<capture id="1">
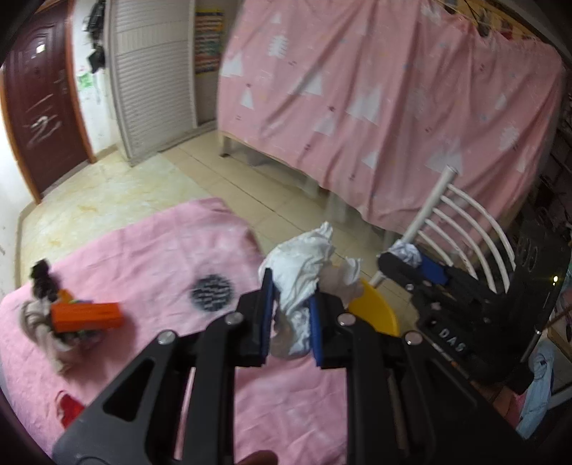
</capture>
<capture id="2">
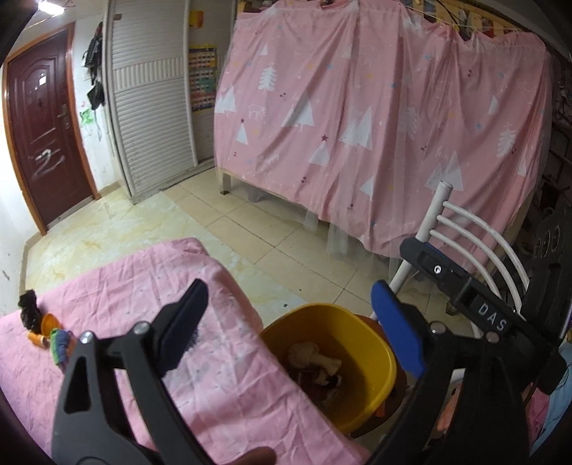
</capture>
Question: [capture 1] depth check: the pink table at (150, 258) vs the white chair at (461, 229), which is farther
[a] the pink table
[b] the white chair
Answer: b

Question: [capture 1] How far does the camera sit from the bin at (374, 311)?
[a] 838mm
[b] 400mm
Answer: b

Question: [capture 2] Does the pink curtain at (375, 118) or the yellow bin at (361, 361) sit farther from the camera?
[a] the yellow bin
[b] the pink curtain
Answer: b

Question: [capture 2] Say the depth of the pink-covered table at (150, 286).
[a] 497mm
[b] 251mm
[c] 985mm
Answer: b

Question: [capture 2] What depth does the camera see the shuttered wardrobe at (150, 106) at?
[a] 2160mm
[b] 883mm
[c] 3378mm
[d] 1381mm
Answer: d

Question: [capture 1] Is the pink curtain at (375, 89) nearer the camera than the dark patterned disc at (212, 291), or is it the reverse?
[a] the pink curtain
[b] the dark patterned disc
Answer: b

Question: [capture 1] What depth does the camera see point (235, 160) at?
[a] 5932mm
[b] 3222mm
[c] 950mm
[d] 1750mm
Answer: d

